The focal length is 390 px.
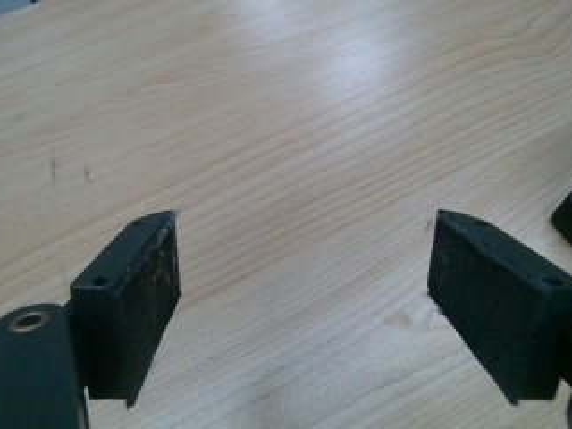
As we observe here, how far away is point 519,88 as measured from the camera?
228 millimetres

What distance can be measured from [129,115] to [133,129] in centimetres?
1.6

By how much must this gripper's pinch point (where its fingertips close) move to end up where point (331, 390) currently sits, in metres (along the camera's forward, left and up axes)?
(0.032, -0.014, -0.058)

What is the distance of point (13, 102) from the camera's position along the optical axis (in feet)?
0.94

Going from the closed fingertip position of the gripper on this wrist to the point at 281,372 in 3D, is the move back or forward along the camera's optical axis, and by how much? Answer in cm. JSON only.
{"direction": "forward", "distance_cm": 3.8}

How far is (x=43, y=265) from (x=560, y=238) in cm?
24.5

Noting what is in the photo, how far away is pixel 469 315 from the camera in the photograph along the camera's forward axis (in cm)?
8.7

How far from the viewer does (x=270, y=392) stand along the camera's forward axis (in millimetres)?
148

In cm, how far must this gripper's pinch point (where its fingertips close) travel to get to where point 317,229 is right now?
7.5

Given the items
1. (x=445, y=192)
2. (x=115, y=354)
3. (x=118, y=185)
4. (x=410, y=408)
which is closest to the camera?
(x=115, y=354)

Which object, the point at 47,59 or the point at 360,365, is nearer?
the point at 360,365

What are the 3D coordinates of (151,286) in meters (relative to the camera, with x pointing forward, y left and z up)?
(0.081, 0.029, -0.015)

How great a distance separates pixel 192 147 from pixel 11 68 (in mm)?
217

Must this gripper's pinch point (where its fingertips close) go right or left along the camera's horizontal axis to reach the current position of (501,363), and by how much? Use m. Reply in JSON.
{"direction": "right", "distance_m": 0.039}

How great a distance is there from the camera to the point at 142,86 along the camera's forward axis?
278 millimetres

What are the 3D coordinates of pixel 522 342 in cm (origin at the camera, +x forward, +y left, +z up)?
(7.2, -4.3, -2.3)

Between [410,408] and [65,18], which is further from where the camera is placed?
[65,18]

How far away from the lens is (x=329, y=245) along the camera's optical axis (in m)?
0.18

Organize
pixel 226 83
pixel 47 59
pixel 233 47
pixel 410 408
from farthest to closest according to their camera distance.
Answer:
1. pixel 47 59
2. pixel 233 47
3. pixel 226 83
4. pixel 410 408

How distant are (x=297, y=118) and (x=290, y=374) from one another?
14.8 cm

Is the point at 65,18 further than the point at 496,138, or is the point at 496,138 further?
the point at 65,18

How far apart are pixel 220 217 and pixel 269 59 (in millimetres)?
138

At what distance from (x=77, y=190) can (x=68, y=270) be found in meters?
0.06

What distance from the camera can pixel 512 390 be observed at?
0.247 feet

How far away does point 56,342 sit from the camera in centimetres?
5.8

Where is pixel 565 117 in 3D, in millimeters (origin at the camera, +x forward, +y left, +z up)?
(212, -147, 51)

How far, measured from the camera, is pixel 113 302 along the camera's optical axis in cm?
6.6
